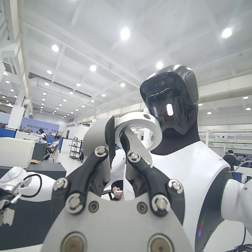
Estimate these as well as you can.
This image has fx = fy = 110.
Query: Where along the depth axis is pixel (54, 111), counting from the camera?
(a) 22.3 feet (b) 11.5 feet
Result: a
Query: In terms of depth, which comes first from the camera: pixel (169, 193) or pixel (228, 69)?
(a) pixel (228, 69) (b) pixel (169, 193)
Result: b
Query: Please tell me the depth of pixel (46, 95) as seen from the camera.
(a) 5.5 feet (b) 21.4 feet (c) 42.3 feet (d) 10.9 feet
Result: b
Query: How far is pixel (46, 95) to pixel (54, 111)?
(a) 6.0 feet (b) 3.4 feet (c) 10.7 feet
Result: b
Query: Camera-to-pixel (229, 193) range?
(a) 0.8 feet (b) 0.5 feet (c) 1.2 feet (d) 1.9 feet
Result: a
